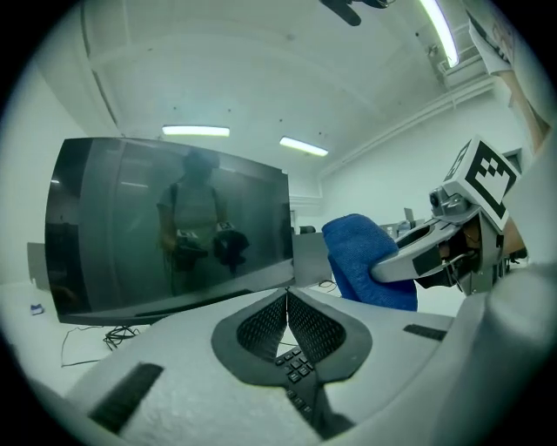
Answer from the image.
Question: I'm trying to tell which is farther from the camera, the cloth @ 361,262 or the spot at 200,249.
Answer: spot at 200,249

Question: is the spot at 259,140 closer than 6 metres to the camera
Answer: Yes

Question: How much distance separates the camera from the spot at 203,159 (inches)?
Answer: 9.8

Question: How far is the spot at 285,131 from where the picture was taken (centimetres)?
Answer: 263.4

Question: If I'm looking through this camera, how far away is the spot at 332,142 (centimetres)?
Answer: 301.1

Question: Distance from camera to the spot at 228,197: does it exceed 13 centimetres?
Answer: Yes

